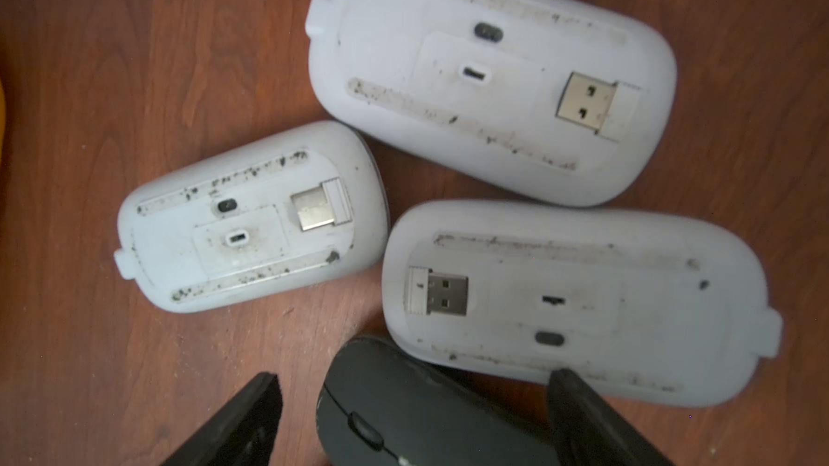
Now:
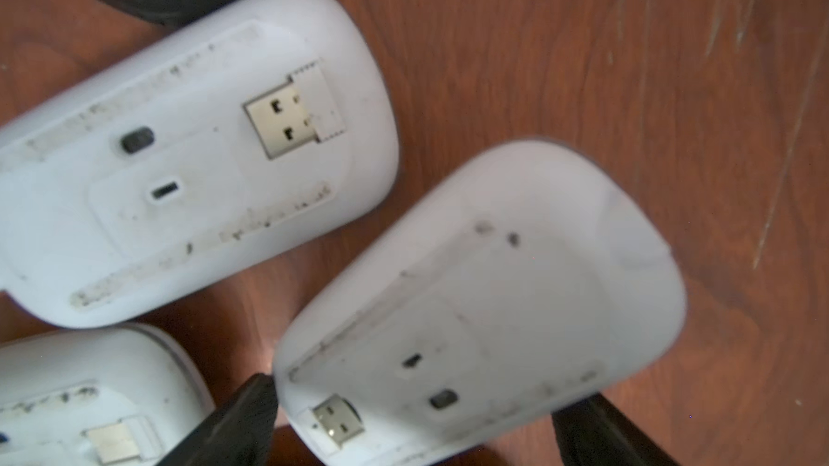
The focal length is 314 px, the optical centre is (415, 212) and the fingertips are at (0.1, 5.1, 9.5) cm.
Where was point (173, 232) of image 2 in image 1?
[454, 102]
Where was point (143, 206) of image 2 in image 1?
[452, 70]
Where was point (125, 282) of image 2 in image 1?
[393, 102]
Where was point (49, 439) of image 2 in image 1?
[266, 203]
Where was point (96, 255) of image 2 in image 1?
[394, 69]
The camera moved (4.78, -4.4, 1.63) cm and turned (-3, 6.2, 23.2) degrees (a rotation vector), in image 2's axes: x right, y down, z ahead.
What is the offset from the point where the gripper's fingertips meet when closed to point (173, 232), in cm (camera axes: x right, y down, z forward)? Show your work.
In image 1: (454, 102)
Lens distortion: small
Without the rotation = (454, 102) rotated by (3, -6.2, -23.2) degrees = (371, 84)
Disparity in x = 371 − 173 = 198 px
Pixels from centre = 371 − 415 = -44 px
Depth = (focal length × move right − pixels from centre × move ahead) / disparity = (314 × 4.78 − (-44) × 1.63) / 198 = (1500.92 − (-71.72)) / 198 = 1572.64 / 198 = 7.9 cm
Right of the camera = (x − centre x) × depth / focal length = (173 − 415) × 7.9 / 314 = -6.1 cm
Down from the camera = (y − centre y) × depth / focal length = (232 − 212) × 7.9 / 314 = 0.5 cm
Offset = (right, down, depth) − fingertips = (-6.1, 0.5, 7.9) − (0.1, 5.1, 9.5) = (-6.2, -4.6, -1.6) cm
Would closing now pinch that exact spot? no
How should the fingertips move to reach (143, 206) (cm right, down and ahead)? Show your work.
In image 1: (452, 70)
Lens distortion: small
Without the rotation = (452, 70) rotated by (3, -6.2, -23.2) degrees = (355, 53)
Disparity in x = 355 − 143 = 212 px
Pixels from centre = 355 − 415 = -60 px
Depth = (focal length × move right − pixels from centre × move ahead) / disparity = (314 × 4.78 − (-60) × 1.63) / 212 = (1500.92 − (-97.8)) / 212 = 1598.72 / 212 = 7.5 cm
Right of the camera = (x − centre x) × depth / focal length = (143 − 415) × 7.5 / 314 = -6.5 cm
Down from the camera = (y − centre y) × depth / focal length = (206 − 212) × 7.5 / 314 = -0.1 cm
Offset = (right, down, depth) − fingertips = (-6.5, -0.1, 7.5) − (0.1, 5.1, 9.5) = (-6.6, -5.2, -2.0) cm
Would closing now pinch that exact spot? no
